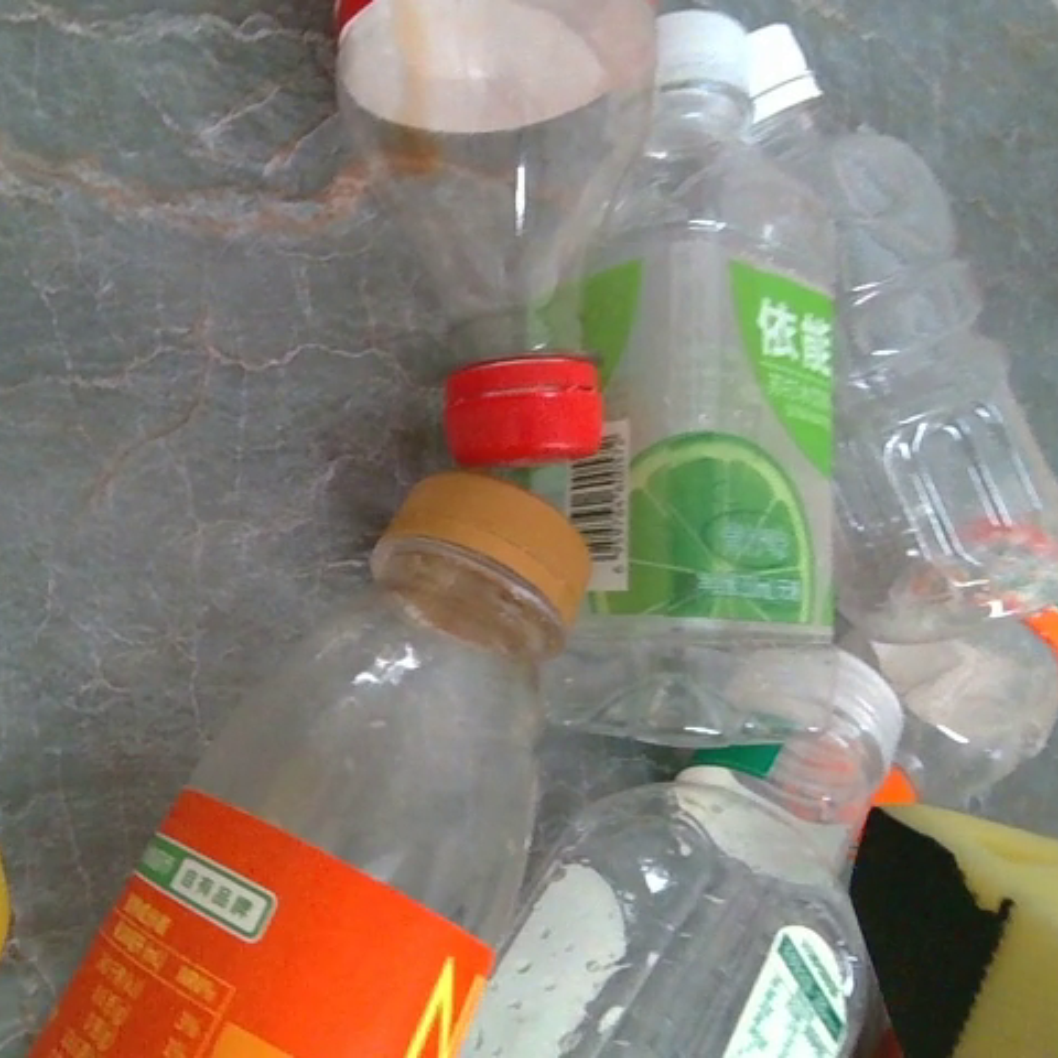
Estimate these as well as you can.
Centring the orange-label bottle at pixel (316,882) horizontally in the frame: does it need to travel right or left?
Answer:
right
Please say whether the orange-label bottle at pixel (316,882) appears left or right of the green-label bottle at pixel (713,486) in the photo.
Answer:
left
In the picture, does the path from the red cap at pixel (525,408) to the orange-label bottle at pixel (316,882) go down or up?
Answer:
down
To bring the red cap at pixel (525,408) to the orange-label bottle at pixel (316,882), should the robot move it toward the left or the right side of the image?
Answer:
left
